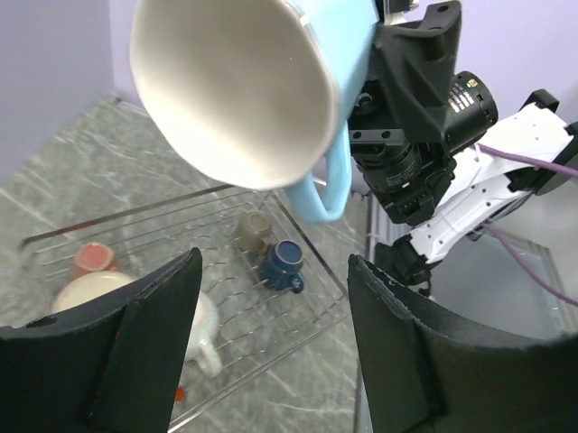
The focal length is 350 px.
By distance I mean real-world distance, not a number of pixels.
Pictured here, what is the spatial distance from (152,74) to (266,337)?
540mm

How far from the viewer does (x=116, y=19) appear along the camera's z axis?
75.2 cm

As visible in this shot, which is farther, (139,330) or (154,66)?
(154,66)

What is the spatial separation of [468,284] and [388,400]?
867mm

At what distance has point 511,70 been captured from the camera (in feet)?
2.25

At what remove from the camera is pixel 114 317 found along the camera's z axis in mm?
79

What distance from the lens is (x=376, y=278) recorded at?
0.11 metres

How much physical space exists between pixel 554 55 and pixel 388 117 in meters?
0.65

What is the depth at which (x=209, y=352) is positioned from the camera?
464mm

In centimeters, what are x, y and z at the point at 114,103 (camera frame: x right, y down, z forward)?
(-41.4, -27.6, 83.7)

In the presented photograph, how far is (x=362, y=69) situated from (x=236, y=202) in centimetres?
64.0

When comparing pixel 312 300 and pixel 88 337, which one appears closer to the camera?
pixel 88 337

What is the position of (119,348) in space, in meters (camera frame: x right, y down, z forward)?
(-0.038, 0.029, 0.079)

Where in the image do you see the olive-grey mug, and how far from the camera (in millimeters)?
(253, 230), 636 millimeters

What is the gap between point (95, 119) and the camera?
2.574 feet

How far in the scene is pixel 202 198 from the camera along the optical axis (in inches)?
29.28

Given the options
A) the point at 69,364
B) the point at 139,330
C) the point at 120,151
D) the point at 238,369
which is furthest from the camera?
the point at 120,151

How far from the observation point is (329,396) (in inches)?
22.71
